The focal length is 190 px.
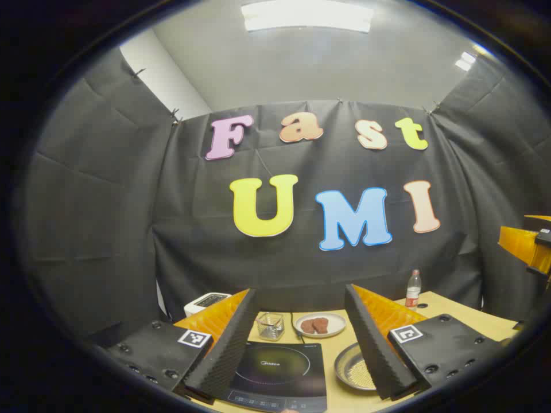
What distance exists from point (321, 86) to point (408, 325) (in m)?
2.902

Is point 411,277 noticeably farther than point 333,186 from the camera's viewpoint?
No

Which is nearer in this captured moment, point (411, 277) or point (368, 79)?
point (411, 277)

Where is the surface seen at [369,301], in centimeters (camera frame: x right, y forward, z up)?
(6.6, 10.2, -7.8)

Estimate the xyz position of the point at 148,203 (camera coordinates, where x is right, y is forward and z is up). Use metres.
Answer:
(-0.755, 0.903, 0.024)

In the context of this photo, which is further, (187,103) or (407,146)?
(187,103)

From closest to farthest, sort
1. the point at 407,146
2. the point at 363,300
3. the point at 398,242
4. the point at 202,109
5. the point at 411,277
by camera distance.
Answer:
the point at 363,300, the point at 411,277, the point at 398,242, the point at 407,146, the point at 202,109

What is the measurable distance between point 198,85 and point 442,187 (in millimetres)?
3263

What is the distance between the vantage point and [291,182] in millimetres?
935

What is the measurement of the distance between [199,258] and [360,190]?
0.947 m

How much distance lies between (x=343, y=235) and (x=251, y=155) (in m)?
0.707

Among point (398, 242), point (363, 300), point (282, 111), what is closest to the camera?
point (363, 300)

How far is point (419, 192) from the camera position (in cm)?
80.1

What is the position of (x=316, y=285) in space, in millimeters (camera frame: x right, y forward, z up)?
(192, 803, -438)

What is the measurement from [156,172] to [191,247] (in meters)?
0.596

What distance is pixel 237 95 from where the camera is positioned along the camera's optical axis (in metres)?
2.360

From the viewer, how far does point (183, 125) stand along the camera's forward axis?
3.863 feet

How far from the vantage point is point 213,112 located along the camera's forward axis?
3.875 feet

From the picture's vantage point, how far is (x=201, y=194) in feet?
3.221

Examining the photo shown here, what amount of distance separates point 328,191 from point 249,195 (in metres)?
0.406

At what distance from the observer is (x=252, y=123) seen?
1.089m

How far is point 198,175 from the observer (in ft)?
3.343

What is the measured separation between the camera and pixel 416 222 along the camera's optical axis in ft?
2.537
